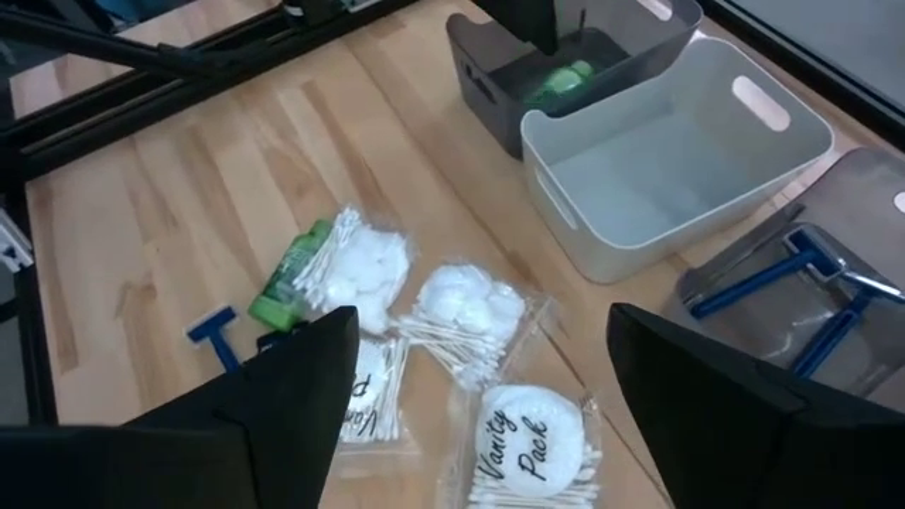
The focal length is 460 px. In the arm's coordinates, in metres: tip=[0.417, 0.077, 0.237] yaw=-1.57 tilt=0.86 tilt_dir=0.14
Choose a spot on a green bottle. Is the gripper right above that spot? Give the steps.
Green bottle: at (289, 276)
Spot straight below the gripper: (520, 438)
Offset right in the picture: about -0.176 m
Offset up in the picture: about 0.123 m
Picture right, in the arm's axes = (cos(yaw), sin(yaw)) = (cos(-1.57), sin(-1.57)) = (0.001, -1.000)
Picture up, in the arm's axes = (-sin(yaw), cos(yaw)) = (1.000, 0.001)
Move = offset right * picture right + offset up * picture up = -0.176 * (0.001, -1.000) + 0.123 * (1.000, 0.001) = (0.123, 0.176) m
Goal = tip + move = (0.417, 0.077) + (0.123, 0.176) = (0.540, 0.253) m
Length of the move = sqrt(0.123^2 + 0.176^2) = 0.215 m
Lined up (within 0.02 m)? 0.215 >= 0.02, so no
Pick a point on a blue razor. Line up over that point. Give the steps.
Blue razor: at (214, 337)
Spot straight below the gripper: (520, 438)
Offset right in the picture: about -0.243 m
Offset up in the picture: about 0.081 m
Picture right, in the arm's axes = (cos(yaw), sin(yaw)) = (cos(-1.57), sin(-1.57)) = (0.001, -1.000)
Picture up, in the arm's axes = (-sin(yaw), cos(yaw)) = (1.000, 0.001)
Move = offset right * picture right + offset up * picture up = -0.243 * (0.001, -1.000) + 0.081 * (1.000, 0.001) = (0.081, 0.243) m
Goal = tip + move = (0.417, 0.077) + (0.081, 0.243) = (0.498, 0.320) m
Length of the move = sqrt(0.081^2 + 0.243^2) = 0.256 m
Lined up before moving (within 0.02 m)? 0.256 >= 0.02, so no
